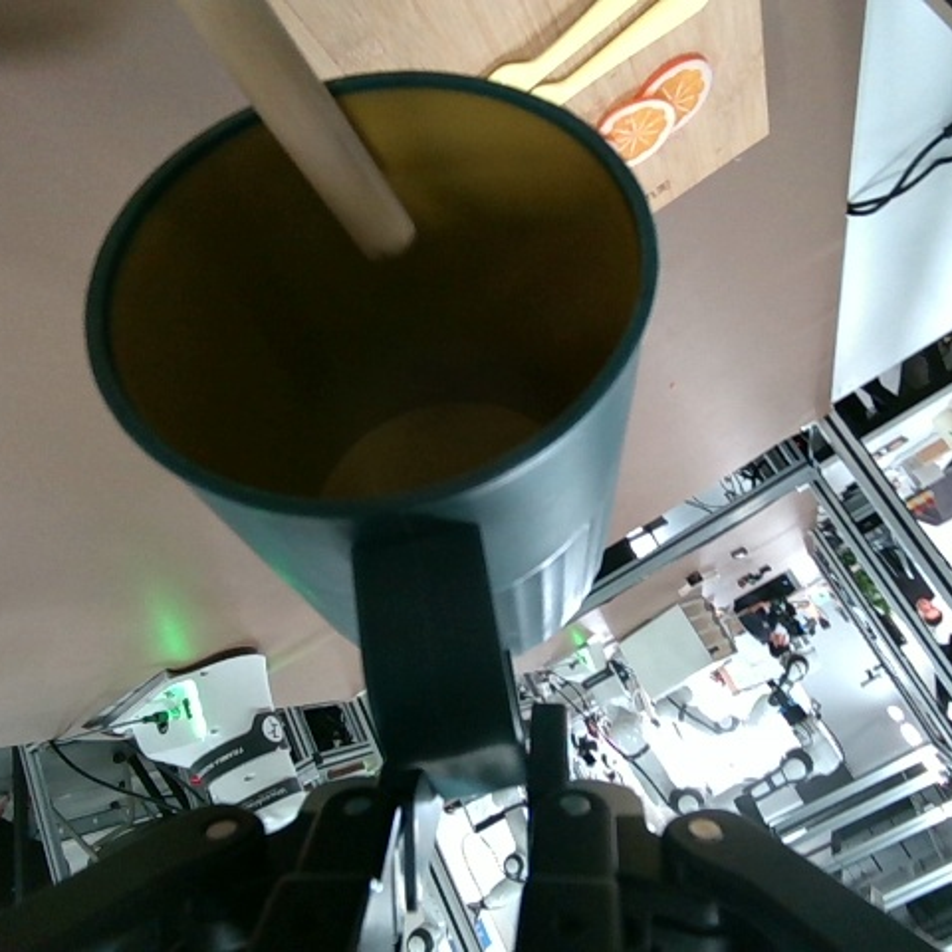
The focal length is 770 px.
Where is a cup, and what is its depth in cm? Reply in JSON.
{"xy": [399, 425], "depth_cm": 19.2}
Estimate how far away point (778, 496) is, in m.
2.204
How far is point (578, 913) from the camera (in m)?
0.087
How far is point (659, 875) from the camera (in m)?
0.109
